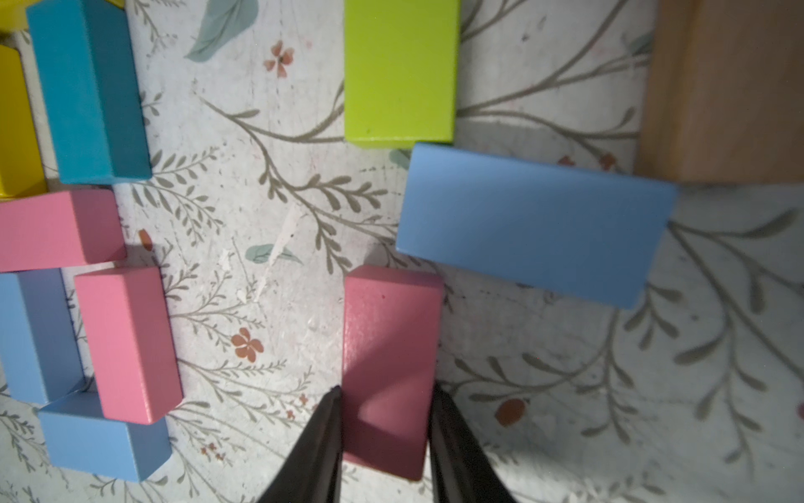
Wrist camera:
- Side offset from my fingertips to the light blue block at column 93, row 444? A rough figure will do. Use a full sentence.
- Taken left-right from the claw, the light blue block at column 93, row 444 is located 14 centimetres to the left.
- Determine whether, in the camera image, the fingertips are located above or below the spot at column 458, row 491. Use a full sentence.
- In the camera image, the fingertips are above the spot at column 458, row 491.
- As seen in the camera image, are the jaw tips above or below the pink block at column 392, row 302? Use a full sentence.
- In the camera image, the jaw tips are below the pink block at column 392, row 302.
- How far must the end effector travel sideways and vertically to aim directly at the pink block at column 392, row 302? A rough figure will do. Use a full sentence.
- The lateral and vertical move bringing the gripper in line with the pink block at column 392, row 302 is 0 centimetres to the left and 4 centimetres up.
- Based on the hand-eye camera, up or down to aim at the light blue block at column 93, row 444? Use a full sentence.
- In this camera frame, the fingers aim at the light blue block at column 93, row 444 once they move down.
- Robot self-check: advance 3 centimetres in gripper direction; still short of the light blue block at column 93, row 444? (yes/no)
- no
